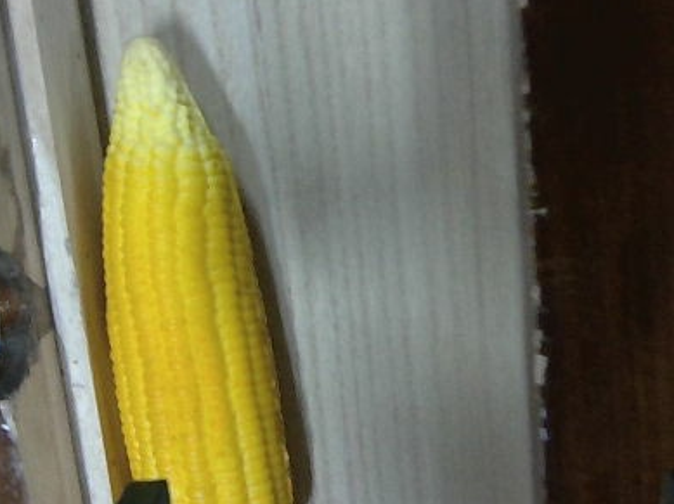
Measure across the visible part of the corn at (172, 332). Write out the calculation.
Real span ≈ 4.8 cm
Endpoints: (111, 341), (264, 320)
Span in pixels = √((264 − 111)² + (341 − 320)²) = 154 px
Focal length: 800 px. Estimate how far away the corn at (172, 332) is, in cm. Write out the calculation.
Distance = focal length × real span / span in pixels = 800 × 4.8 / 154 = 24.9 cm
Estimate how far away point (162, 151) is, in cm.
23.9
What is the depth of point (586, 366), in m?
0.183
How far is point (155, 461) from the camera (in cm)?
25.0
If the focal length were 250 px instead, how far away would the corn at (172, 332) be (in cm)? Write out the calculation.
Distance = focal length × real span / span in pixels = 250 × 4.8 / 154 = 7.8 cm
